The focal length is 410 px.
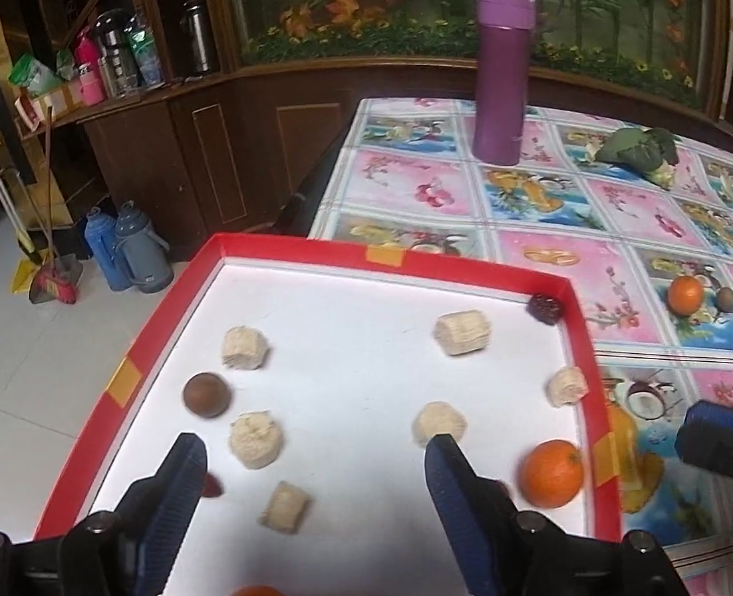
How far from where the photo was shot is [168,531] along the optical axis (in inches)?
2.89

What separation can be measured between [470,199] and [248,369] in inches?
11.32

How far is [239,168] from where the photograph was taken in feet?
4.82

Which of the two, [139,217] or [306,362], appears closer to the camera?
[306,362]

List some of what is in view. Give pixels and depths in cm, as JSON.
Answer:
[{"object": "purple flask", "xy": [503, 76], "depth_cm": 40.4}, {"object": "dark date", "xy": [545, 307], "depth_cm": 26.5}, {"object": "green vegetable", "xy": [641, 149], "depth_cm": 45.8}, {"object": "red-rimmed tray", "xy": [590, 362], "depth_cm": 21.6}, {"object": "brown round fruit", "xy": [205, 394], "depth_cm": 19.5}, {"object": "worktop", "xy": [653, 243], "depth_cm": 35.3}]

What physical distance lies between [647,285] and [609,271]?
0.04m

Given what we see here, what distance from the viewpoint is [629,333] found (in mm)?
266

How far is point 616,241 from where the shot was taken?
35.2 centimetres

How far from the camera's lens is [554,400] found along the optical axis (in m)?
0.22

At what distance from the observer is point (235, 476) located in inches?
7.12

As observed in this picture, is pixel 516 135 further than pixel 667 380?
Yes

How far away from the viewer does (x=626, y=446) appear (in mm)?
199

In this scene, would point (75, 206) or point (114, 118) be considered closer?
point (114, 118)

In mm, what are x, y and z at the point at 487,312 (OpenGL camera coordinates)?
(84, -9, -275)

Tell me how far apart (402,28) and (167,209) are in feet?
3.67

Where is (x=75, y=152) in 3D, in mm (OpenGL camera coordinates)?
(-1368, 747, -1528)

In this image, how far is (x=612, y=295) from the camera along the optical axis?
0.30 m

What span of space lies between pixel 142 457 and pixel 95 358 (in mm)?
1390
